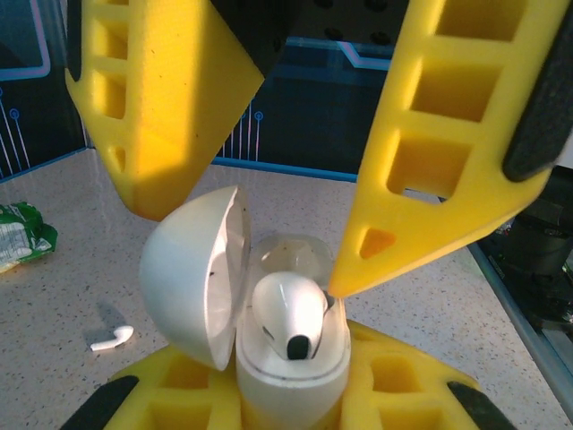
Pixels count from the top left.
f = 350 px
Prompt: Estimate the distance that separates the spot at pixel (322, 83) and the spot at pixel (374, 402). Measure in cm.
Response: 67.1 cm

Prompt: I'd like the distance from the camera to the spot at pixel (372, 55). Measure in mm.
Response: 632 mm

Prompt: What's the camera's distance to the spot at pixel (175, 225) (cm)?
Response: 7.0 cm

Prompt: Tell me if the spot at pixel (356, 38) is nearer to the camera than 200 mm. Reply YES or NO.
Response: YES

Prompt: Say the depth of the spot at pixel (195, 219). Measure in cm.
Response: 7.1 cm

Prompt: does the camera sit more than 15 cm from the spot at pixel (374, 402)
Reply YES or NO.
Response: NO

